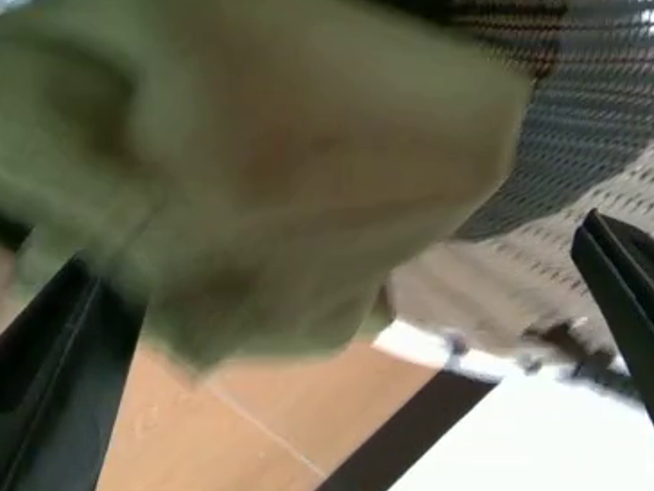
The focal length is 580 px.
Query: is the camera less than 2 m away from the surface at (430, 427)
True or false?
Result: True
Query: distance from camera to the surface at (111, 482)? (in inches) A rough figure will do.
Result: 28 in
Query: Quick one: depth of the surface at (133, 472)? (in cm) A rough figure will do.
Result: 71 cm
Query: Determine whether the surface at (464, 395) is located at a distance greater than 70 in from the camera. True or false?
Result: False
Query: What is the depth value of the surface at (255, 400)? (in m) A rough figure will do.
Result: 0.72 m
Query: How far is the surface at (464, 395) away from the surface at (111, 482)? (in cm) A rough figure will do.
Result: 48 cm
